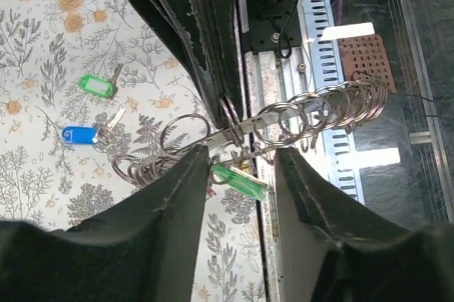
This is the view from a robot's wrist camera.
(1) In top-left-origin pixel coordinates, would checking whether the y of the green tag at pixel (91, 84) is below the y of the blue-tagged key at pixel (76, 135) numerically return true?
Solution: Yes
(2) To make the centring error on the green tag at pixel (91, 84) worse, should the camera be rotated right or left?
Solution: Right
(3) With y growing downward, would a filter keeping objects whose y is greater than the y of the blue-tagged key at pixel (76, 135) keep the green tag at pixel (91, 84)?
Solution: No
